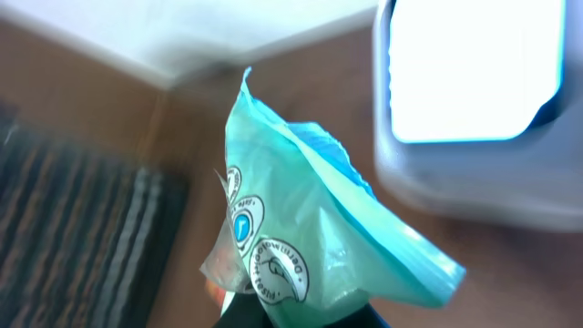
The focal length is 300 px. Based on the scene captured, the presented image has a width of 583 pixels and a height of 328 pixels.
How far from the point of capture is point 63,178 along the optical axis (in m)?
0.372

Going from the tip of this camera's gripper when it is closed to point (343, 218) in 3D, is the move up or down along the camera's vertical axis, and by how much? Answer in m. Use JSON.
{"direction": "up", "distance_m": 0.022}

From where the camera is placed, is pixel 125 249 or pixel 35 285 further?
pixel 125 249

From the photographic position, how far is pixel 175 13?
17.49 inches

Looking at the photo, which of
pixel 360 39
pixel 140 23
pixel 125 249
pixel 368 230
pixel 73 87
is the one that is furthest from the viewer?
pixel 73 87

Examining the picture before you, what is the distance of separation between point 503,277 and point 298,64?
29.4 centimetres

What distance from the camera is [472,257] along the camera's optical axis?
0.169 m

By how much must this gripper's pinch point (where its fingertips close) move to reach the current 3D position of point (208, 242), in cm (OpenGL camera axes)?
(-11.2, -7.6, -31.5)

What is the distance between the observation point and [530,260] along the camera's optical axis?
150mm

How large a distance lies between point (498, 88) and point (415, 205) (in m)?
0.102

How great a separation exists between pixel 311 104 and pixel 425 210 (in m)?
0.171

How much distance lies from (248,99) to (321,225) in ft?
0.150

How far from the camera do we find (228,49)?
20.28 inches

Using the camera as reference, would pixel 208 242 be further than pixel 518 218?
Yes

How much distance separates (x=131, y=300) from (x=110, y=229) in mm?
126

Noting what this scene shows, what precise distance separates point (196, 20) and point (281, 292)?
0.473m

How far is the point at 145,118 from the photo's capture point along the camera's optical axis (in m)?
0.773

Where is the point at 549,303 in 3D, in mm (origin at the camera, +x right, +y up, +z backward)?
(125, -68, -141)

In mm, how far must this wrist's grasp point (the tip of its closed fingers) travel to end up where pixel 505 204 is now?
141

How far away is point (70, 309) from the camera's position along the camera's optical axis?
1.304 ft

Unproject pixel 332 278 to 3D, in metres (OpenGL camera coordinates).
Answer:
(0.009, -0.024, -0.060)

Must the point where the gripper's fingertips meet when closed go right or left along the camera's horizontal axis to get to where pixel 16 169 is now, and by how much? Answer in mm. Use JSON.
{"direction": "left", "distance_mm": 317}

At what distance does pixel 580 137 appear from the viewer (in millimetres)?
132

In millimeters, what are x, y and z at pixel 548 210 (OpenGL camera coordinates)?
(133, -24, -149)

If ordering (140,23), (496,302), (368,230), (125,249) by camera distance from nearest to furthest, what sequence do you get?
1. (368,230)
2. (496,302)
3. (125,249)
4. (140,23)

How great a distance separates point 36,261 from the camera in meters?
0.364

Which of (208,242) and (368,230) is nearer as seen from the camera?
(368,230)
